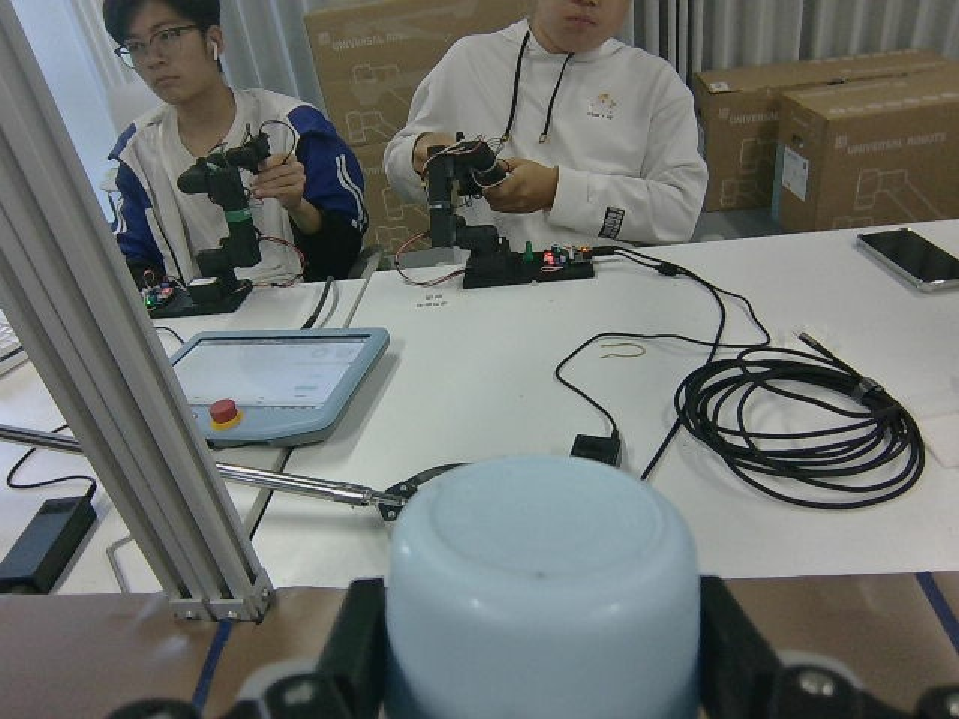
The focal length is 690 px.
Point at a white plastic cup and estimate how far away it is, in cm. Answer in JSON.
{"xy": [544, 590], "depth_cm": 11.2}
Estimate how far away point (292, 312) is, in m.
1.039
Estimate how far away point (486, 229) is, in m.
1.025
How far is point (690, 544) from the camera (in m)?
0.130
